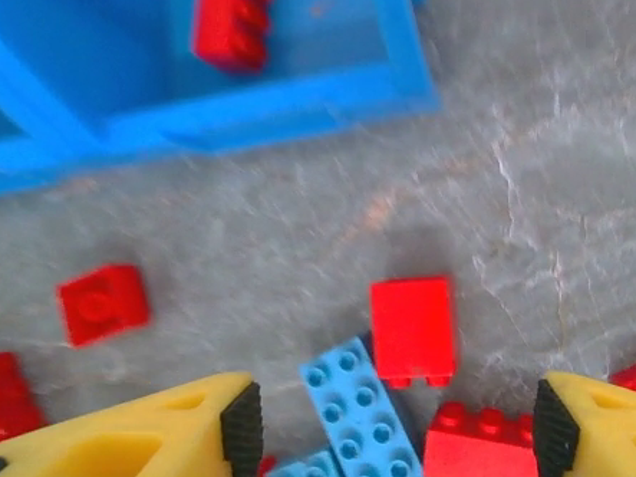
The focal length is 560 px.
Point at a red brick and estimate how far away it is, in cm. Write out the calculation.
Position in the image: (412, 331)
Edge pixels: (409, 277), (417, 380)
Size in the image = √((417 - 409)² + (380 - 277)²) = 103 px
Real size ≈ 4.1 cm
Depth = focal length × real size / size in the image = 560 × 4.1 / 103 = 22.3 cm
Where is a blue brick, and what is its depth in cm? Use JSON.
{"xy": [362, 418], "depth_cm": 23.8}
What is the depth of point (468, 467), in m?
0.214
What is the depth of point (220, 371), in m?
0.273
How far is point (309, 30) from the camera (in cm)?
28.0
